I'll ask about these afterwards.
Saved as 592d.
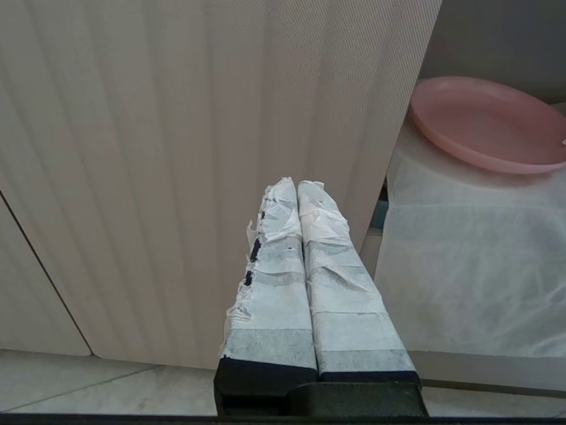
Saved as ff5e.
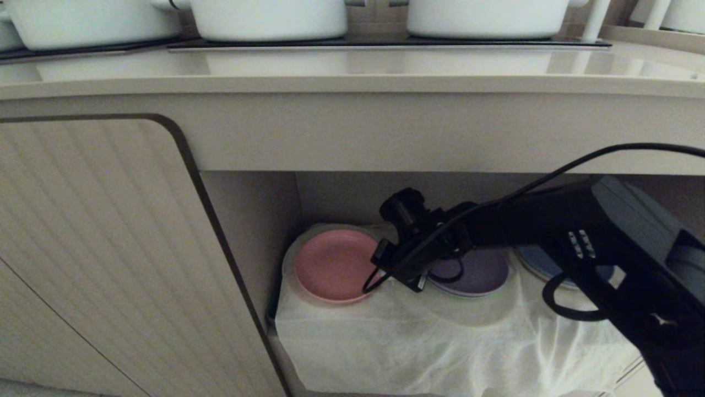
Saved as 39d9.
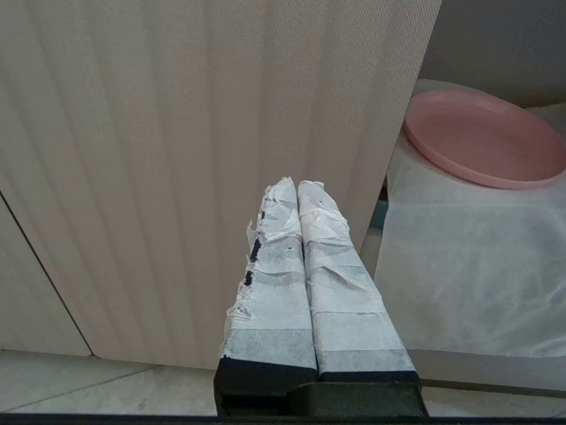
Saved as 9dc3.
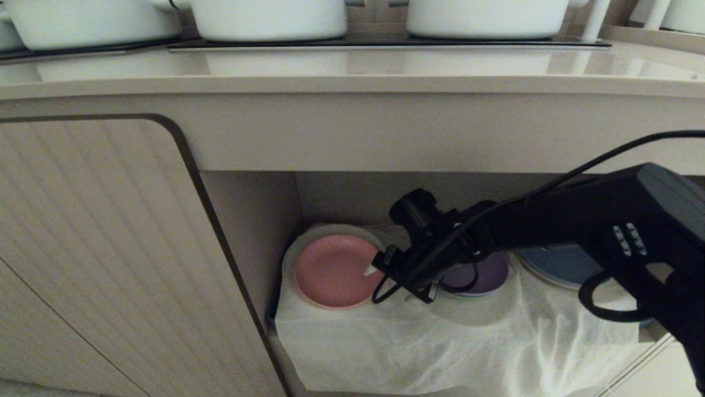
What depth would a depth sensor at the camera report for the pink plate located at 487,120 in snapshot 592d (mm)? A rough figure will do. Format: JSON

{"result_mm": 508}

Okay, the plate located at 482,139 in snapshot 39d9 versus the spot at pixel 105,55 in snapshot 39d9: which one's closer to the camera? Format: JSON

{"result": "spot at pixel 105,55 in snapshot 39d9"}

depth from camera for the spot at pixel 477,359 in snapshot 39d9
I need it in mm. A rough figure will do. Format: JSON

{"result_mm": 656}

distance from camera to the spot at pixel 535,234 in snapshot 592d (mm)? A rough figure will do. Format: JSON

{"result_mm": 444}

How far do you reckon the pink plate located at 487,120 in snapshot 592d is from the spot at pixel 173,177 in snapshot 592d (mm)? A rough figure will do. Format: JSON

{"result_mm": 401}

